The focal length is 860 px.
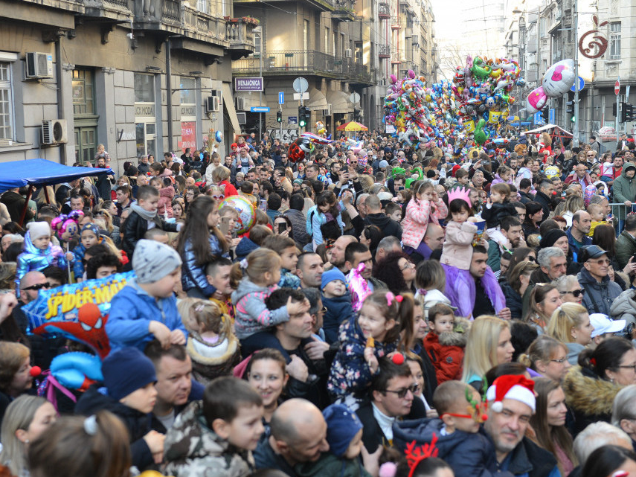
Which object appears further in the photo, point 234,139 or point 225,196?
point 234,139

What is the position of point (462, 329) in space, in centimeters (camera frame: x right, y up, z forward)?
(104, -66, 622)

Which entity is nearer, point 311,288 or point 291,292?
point 291,292

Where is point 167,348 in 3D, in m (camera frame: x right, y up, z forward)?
(-0.73, -0.54, 4.16)

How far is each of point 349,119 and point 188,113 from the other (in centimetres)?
3714

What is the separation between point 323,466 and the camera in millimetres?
3862

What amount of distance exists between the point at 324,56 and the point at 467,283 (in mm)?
45382

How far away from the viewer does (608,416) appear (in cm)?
504

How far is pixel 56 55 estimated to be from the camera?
1952 cm

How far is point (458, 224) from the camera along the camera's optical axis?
795 centimetres

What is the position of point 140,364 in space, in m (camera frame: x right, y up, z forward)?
(-0.79, -0.56, 3.78)

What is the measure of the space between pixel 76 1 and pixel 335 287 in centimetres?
1533

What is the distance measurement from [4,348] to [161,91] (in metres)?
22.8

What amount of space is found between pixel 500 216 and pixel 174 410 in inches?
283

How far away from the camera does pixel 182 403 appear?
423 cm

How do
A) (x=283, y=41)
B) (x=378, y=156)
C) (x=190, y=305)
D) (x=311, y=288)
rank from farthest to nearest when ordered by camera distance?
1. (x=283, y=41)
2. (x=378, y=156)
3. (x=311, y=288)
4. (x=190, y=305)

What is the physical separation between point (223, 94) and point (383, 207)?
23.2 meters

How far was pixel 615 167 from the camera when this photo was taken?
17963 mm

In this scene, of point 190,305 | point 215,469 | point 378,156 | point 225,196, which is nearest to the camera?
point 215,469

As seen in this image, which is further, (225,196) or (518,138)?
(518,138)

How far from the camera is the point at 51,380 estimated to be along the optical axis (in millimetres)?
4603

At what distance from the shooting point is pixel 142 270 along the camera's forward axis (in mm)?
4579

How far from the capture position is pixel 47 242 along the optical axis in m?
7.47
